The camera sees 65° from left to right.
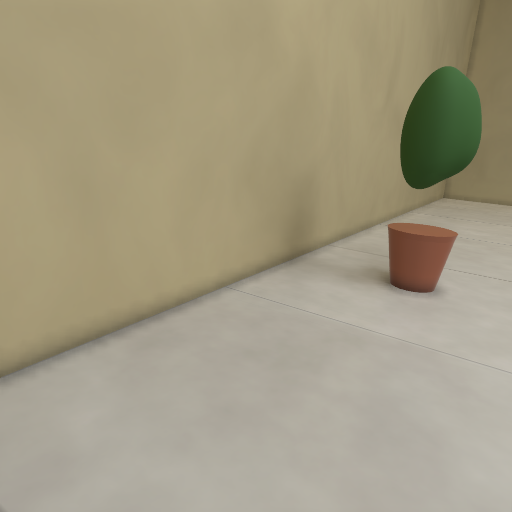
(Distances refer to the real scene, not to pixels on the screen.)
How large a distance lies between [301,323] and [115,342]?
0.342 metres

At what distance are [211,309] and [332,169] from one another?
746 mm

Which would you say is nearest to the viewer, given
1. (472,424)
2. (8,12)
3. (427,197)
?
(8,12)

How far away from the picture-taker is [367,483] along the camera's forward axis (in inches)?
16.30

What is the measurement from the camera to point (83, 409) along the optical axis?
1.627 feet

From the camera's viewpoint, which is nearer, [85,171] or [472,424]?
[472,424]

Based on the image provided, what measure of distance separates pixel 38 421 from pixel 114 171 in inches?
14.46

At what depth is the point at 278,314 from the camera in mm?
815

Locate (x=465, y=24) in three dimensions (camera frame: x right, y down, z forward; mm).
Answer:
(1418, -1567, 2720)

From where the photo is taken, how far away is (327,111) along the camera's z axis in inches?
48.23

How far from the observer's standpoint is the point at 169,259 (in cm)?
77.8

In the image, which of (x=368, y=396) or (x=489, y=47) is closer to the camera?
(x=368, y=396)

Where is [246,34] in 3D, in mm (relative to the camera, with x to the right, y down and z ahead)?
(-20, -460, 835)

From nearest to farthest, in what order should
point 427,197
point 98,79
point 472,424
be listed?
point 472,424
point 98,79
point 427,197

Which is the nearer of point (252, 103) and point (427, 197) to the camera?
point (252, 103)

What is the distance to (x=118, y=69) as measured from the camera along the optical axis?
0.604 metres

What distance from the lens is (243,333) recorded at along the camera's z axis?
72.3 centimetres

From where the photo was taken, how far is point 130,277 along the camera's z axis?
705 mm

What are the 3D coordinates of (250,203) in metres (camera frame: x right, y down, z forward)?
(-0.013, -0.127, 0.974)

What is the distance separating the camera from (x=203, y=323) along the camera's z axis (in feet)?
2.468

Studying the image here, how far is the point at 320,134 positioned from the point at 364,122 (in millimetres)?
381

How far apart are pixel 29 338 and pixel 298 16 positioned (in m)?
0.922

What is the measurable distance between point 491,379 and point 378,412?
22.9cm
